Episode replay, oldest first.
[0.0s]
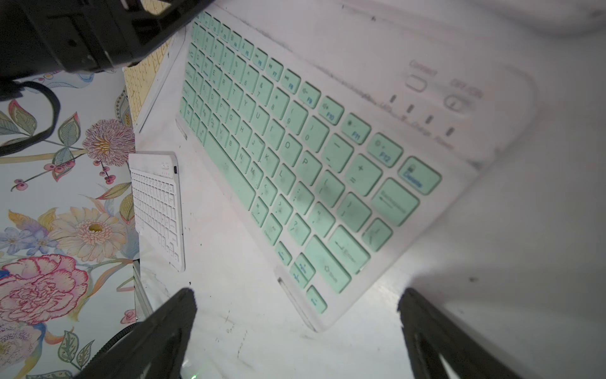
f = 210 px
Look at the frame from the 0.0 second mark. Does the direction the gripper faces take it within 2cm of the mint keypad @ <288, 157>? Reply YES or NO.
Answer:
NO
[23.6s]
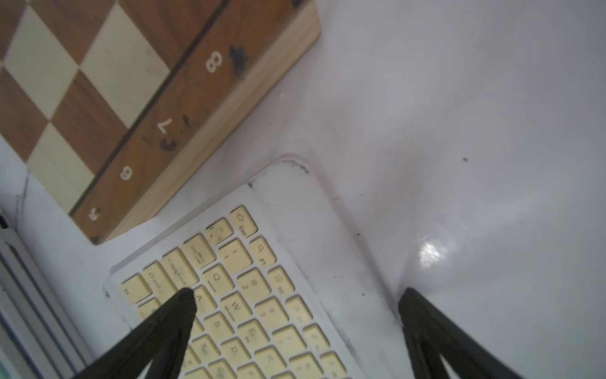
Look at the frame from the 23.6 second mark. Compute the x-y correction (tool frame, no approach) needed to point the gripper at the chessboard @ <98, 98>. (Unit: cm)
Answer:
The planar move that aligns the end effector with the chessboard @ <98, 98> is 7.2cm left and 7.9cm up.
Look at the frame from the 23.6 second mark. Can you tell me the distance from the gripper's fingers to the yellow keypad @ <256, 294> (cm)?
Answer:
Distance from the claw tips to the yellow keypad @ <256, 294> is estimated at 3.1cm.
